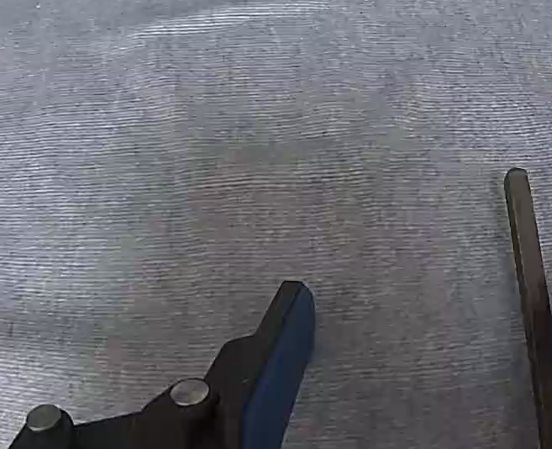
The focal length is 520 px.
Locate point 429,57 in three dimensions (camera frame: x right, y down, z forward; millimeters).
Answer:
(51, -56, 162)

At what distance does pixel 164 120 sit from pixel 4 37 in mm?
98

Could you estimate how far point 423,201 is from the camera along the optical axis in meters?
0.142

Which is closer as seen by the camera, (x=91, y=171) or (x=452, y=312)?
(x=452, y=312)

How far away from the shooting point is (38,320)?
0.465ft

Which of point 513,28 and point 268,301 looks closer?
point 268,301

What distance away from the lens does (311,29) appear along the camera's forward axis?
0.173 metres

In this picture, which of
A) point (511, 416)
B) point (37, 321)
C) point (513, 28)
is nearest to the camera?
point (511, 416)

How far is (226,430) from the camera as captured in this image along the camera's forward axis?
7.6 cm

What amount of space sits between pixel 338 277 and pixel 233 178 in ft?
0.141

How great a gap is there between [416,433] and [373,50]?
4.78 inches

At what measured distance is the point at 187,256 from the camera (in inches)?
5.68

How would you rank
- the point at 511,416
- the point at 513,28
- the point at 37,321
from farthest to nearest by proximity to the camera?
1. the point at 513,28
2. the point at 37,321
3. the point at 511,416

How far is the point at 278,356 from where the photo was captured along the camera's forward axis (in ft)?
0.314

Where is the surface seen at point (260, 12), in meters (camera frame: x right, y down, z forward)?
(-0.009, -0.076, 0.178)

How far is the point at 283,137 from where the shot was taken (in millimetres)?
156

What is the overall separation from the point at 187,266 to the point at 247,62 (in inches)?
2.83

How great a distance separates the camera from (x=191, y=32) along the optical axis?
0.178 meters

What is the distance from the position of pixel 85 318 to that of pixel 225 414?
7.7 cm

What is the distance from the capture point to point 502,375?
120 mm

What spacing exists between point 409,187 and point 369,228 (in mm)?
17

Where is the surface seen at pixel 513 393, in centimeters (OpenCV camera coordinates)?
(5.8, 4.5, 11.8)
